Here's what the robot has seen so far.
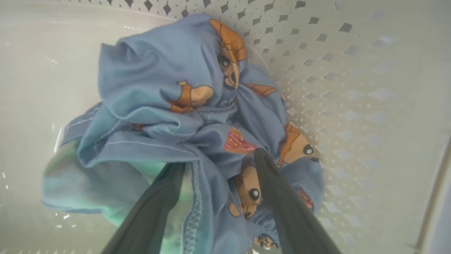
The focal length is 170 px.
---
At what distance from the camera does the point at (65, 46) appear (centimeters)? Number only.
12

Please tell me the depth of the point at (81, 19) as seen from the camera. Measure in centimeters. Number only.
11

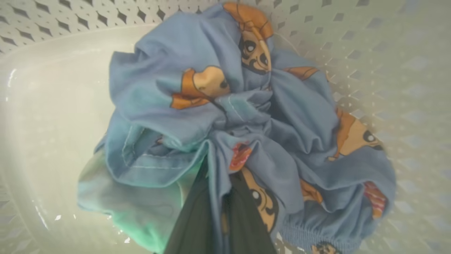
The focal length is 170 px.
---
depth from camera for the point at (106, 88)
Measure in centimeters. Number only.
13

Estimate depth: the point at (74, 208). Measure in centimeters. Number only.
14

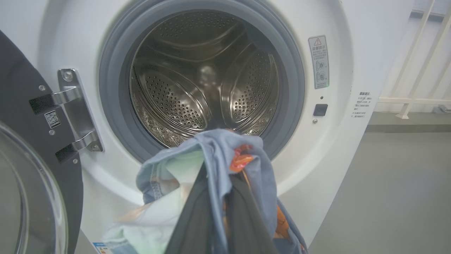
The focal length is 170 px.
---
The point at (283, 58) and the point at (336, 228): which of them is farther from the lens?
point at (336, 228)

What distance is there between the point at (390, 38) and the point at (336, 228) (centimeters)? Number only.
60

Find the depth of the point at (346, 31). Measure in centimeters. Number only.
24

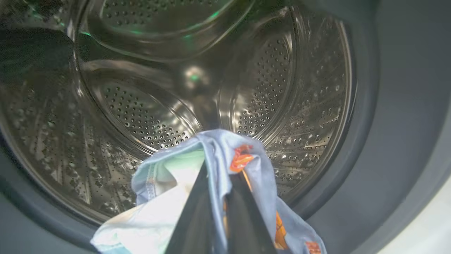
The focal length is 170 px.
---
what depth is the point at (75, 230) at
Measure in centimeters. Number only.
17

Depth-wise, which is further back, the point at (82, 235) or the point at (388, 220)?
point at (82, 235)

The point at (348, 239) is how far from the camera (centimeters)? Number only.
13

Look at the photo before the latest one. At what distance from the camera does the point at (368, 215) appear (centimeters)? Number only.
62

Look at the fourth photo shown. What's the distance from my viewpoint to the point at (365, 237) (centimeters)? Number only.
12

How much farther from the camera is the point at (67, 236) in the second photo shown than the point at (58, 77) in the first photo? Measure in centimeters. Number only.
2

